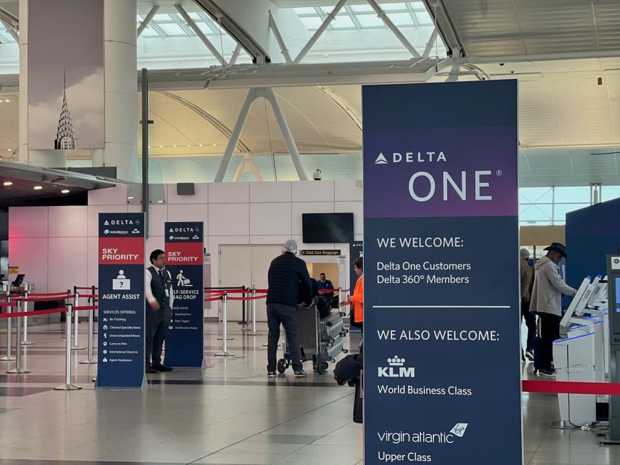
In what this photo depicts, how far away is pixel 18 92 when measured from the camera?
25516 mm

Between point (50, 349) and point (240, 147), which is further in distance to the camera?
point (240, 147)

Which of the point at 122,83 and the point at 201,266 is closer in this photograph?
the point at 201,266

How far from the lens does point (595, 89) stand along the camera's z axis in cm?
3033

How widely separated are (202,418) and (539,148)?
30.7 meters

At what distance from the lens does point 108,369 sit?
1064 centimetres

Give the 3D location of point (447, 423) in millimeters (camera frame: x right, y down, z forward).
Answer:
(674, 936, 4184)

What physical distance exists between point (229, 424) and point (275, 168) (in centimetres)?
2821

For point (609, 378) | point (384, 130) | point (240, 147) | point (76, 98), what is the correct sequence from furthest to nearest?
point (240, 147)
point (76, 98)
point (609, 378)
point (384, 130)

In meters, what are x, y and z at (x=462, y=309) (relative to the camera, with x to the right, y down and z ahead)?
(0.74, 0.38, 4.18)

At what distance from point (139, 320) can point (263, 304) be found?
16086 mm

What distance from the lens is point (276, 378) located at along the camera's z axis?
11.5 meters

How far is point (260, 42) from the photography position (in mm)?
24234

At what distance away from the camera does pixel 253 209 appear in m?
26.1

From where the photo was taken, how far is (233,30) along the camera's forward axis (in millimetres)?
23438

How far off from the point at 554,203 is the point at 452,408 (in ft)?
126

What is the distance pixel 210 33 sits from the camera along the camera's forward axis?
103 feet

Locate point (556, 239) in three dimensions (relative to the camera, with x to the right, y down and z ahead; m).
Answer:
(8.66, 0.24, 30.09)

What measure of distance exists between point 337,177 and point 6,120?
14.9 metres

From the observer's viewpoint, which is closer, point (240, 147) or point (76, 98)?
point (76, 98)

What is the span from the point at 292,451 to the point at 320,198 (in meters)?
19.2

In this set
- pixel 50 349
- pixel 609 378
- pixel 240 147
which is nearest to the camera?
pixel 609 378

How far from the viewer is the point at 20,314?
11062 mm
